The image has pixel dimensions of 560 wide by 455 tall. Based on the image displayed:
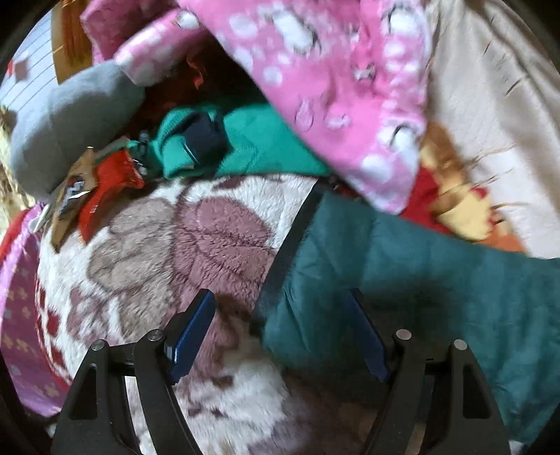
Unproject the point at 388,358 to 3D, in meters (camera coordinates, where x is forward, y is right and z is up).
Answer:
(0.061, 0.039, -0.044)

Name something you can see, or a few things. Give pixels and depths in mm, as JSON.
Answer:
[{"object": "fuzzy flowered blanket", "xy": [158, 245], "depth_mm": 123}, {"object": "green garment", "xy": [252, 144], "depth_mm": 146}, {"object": "pink penguin garment", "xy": [333, 88], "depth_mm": 124}]

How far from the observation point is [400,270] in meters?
0.122

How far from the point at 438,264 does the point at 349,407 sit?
0.115m

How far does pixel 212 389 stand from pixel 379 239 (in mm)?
154

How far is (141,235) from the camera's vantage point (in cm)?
12.4

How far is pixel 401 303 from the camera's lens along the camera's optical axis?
0.115 m

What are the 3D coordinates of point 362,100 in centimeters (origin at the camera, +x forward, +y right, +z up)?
(14.1, 6.7, 10.9)

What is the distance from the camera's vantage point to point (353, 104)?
0.133 m

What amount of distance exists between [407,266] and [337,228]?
55mm

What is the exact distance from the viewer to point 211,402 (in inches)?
4.48

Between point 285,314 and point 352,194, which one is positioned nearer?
point 285,314

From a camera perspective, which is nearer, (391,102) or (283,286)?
(283,286)

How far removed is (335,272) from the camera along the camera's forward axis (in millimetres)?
118

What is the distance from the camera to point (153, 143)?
0.515 feet

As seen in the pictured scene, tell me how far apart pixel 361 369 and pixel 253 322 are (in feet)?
0.229

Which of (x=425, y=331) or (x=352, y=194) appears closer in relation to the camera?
(x=425, y=331)

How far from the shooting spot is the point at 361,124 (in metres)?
0.126
